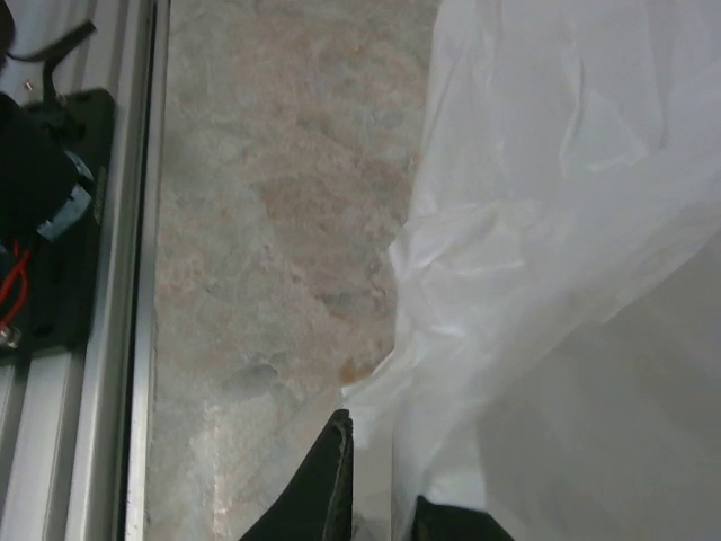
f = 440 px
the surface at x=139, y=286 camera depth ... 10 inches
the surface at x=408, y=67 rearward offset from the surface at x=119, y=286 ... 3 inches
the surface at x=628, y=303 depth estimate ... 9 inches
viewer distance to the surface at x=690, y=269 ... 9 inches
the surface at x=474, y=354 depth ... 8 inches
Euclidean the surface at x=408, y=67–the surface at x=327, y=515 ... 12 inches
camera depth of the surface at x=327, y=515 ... 2 inches
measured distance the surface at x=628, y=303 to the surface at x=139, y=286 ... 10 inches
